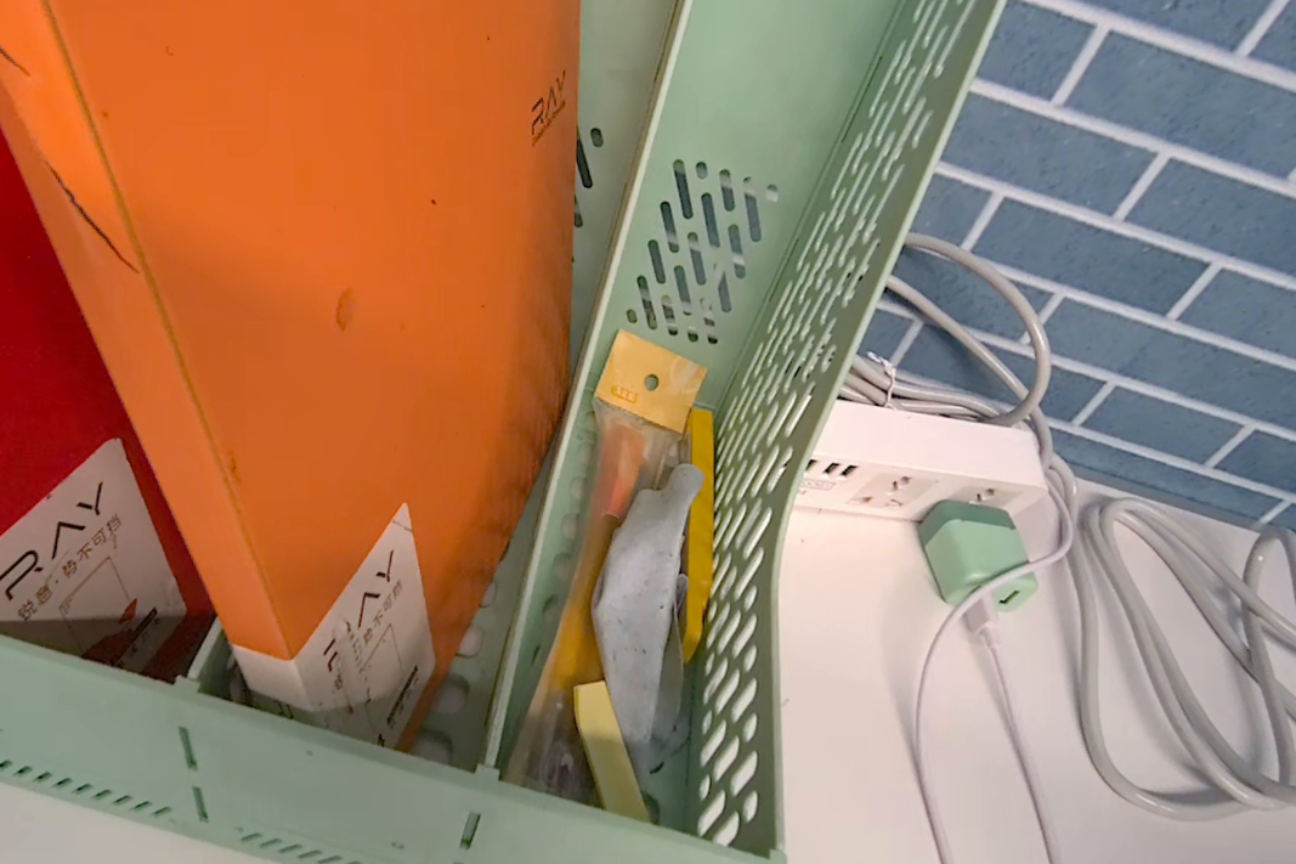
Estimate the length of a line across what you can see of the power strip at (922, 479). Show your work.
True size ≈ 5.6 cm
Edge pixels: (917, 521), (930, 416)
Size in the image = √((930 - 917)² + (521 - 416)²) = 106 px
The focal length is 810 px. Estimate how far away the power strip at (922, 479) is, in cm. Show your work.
Distance from the camera = focal length × true size / size in the image = 810 × 5.6 / 106 = 42.8 cm
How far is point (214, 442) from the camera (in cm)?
16.7
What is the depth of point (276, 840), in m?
0.26
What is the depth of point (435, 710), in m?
0.32
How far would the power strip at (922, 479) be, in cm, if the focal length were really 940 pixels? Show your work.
Distance from the camera = focal length × true size / size in the image = 940 × 5.6 / 106 = 49.7 cm
